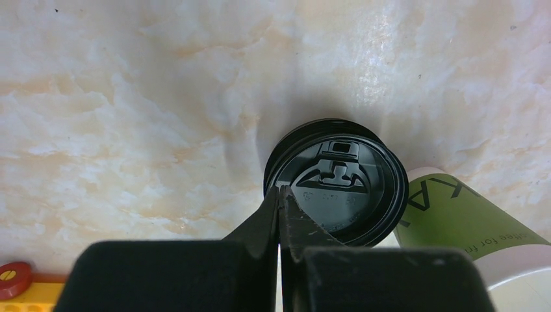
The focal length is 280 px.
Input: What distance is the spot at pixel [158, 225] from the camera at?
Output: 0.235 metres
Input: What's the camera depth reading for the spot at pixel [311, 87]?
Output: 0.189 metres
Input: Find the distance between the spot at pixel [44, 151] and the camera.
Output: 0.192 metres
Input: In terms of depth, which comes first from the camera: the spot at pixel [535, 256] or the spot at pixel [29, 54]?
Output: the spot at pixel [535, 256]
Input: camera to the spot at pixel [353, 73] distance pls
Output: 0.187 metres
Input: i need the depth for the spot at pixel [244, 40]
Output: 0.170 metres
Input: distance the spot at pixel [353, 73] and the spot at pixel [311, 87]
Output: 0.029 metres
